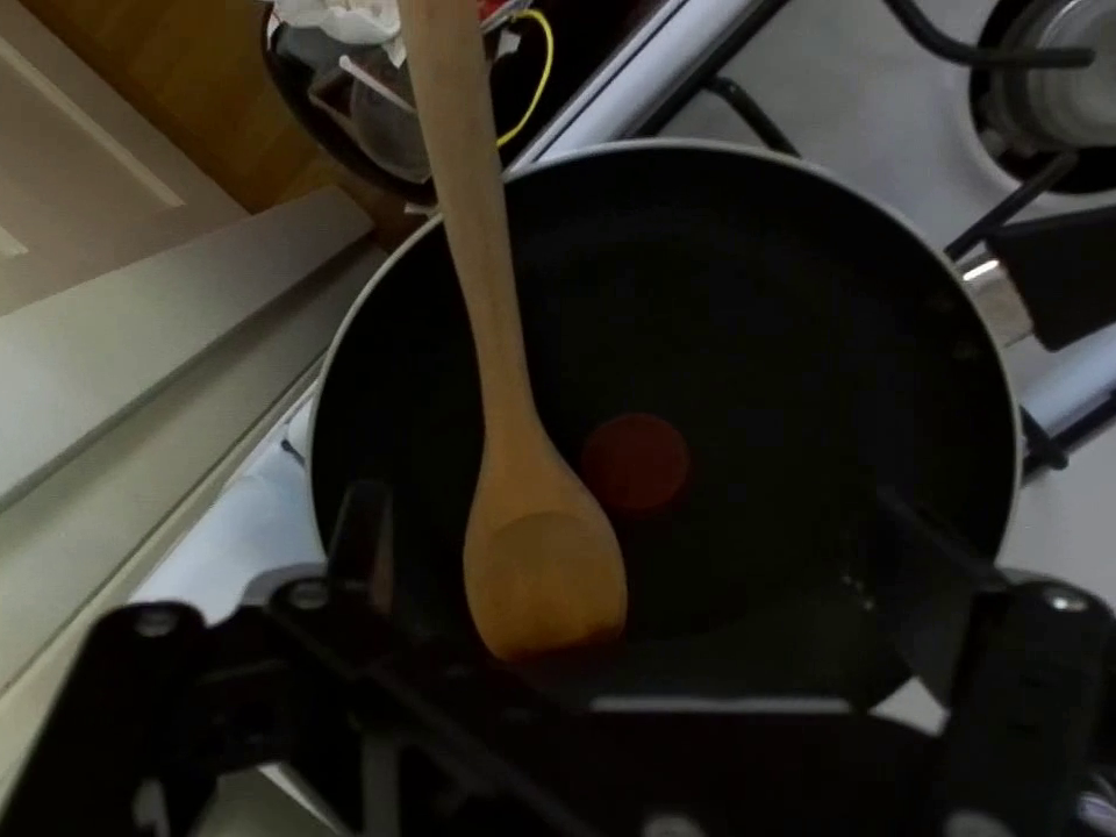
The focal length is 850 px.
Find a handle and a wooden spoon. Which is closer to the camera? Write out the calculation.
Handle: pixel (1096, 263), depth ≈ 27.2 cm
Wooden spoon: pixel (544, 565), depth ≈ 36.6 cm
Depths: 27.2 < 36.6
Answer: handle
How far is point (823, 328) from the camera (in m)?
0.328
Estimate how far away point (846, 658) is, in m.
0.358
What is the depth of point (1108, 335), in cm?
37.0
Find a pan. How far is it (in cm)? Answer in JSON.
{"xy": [766, 358], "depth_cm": 33.9}
